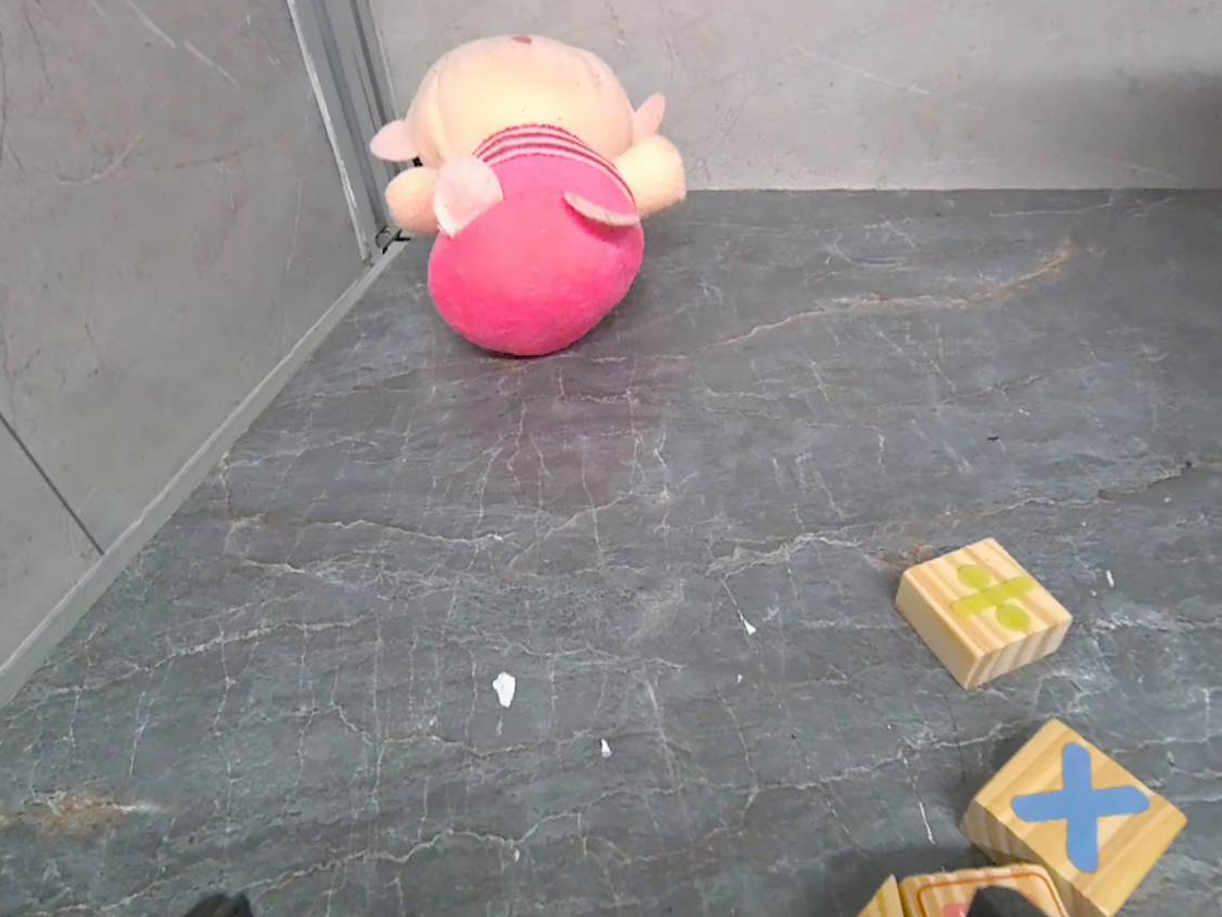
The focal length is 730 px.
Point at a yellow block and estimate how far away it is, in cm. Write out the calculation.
Pixel: (983, 611)
Edges: (932, 650), (1026, 573)
Span in pixels = sqrt((1026 - 932)^2 + (650 - 573)^2) = 122 px
Actual span: about 3.2 cm
Depth = focal length * actual span / span in pixels = 730 * 3.2 / 122 = 19.1 cm
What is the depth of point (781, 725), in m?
0.188
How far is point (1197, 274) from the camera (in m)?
0.315
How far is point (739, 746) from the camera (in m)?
0.186
